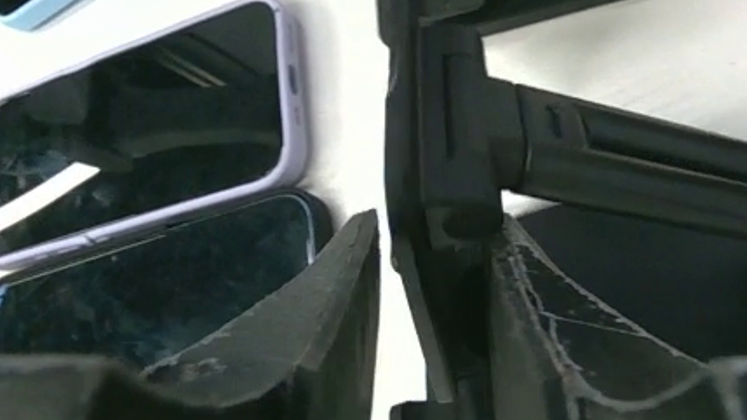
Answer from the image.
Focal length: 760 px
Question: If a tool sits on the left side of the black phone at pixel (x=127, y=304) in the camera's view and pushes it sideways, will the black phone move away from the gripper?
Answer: No

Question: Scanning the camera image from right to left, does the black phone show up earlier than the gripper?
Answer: No

